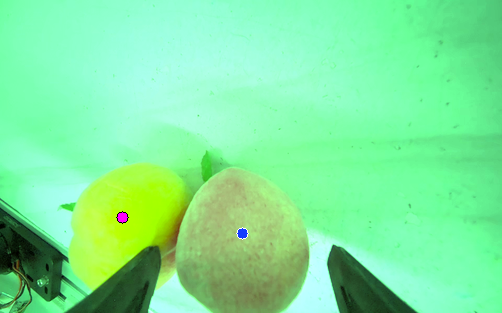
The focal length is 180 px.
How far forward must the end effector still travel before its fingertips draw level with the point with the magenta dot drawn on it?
0.8 centimeters.

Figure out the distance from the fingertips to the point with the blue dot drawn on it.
2.7 centimeters.

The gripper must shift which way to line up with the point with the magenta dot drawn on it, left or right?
Left.

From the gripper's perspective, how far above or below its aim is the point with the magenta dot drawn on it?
Up: 1.9 centimeters.

